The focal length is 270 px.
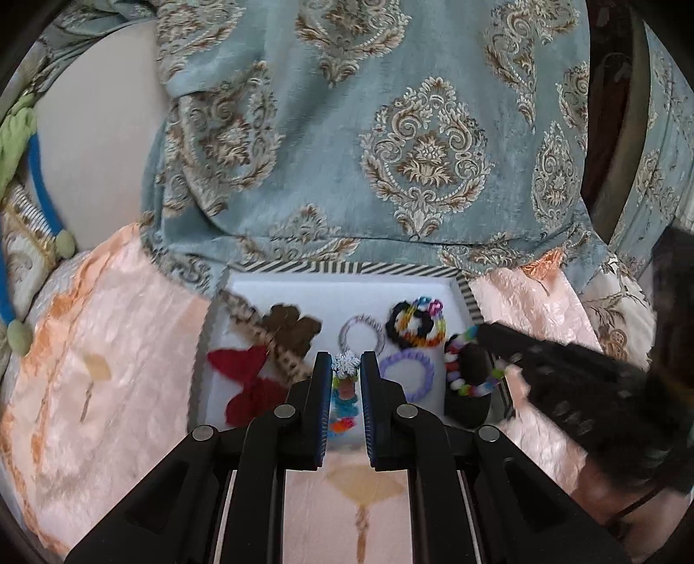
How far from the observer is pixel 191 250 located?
357mm

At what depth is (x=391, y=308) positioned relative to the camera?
34.5cm

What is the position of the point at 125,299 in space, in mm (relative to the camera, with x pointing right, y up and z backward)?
(-342, -13, -306)

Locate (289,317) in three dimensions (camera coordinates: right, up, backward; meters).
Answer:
(-0.061, -0.027, -0.274)

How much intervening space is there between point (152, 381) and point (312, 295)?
22.9 centimetres

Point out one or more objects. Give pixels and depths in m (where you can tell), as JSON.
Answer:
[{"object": "purple bead bracelet", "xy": [408, 373]}, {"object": "red bow", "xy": [247, 382], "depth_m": 0.238}, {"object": "patterned teal cloth", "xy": [391, 152], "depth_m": 0.349}, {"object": "white snowflake charm", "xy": [346, 362], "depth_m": 0.120}, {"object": "leopard bow", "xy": [269, 339], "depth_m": 0.266}, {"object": "lilac ring", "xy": [362, 334]}]

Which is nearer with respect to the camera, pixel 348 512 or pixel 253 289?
pixel 348 512

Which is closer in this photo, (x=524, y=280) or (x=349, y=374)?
(x=349, y=374)

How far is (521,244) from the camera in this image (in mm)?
429

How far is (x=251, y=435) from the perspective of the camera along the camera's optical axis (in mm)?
63

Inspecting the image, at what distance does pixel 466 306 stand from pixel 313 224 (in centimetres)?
24.9

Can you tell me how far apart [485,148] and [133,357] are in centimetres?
59.2

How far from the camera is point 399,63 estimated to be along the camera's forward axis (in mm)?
288

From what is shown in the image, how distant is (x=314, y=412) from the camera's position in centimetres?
7.8

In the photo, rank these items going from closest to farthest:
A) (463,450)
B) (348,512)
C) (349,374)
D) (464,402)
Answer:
1. (463,450)
2. (349,374)
3. (348,512)
4. (464,402)

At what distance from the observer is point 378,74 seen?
0.297 m

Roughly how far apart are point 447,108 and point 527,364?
38.6 centimetres

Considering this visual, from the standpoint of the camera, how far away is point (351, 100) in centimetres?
31.5
